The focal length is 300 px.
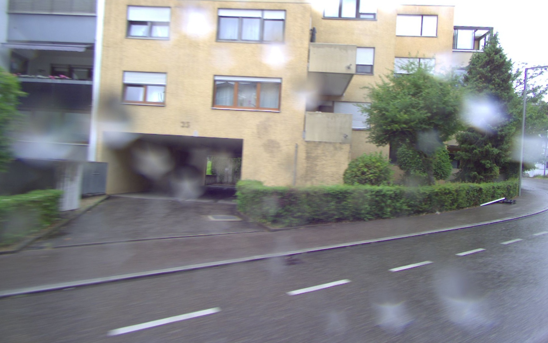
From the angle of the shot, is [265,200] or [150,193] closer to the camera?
[265,200]

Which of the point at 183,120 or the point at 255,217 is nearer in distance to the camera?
the point at 255,217

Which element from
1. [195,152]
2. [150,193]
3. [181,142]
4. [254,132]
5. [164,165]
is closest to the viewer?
[254,132]

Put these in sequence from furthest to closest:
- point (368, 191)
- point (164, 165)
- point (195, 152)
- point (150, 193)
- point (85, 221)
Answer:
point (195, 152) > point (164, 165) > point (150, 193) > point (368, 191) > point (85, 221)

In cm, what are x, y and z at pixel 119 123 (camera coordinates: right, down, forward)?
(-668, -198, 1305)

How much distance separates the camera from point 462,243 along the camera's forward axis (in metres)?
12.1

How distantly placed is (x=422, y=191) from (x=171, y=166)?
15781mm

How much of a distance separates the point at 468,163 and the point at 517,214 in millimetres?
6956

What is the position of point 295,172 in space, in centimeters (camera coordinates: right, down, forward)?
(89, 5, 1250)

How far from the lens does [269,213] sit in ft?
26.1

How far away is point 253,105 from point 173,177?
1029 cm

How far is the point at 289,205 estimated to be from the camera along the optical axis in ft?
25.8

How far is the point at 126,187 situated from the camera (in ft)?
50.2

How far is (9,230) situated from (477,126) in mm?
21105

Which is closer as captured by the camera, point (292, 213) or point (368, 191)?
point (292, 213)

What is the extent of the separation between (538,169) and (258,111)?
2181 inches

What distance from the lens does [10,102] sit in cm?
718

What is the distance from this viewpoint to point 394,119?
1114 centimetres

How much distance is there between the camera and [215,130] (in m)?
12.7

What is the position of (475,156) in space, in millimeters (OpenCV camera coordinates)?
(11630, -822, 16994)

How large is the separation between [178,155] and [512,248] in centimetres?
1914

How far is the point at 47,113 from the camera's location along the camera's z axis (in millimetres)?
15139

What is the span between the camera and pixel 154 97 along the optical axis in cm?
1336
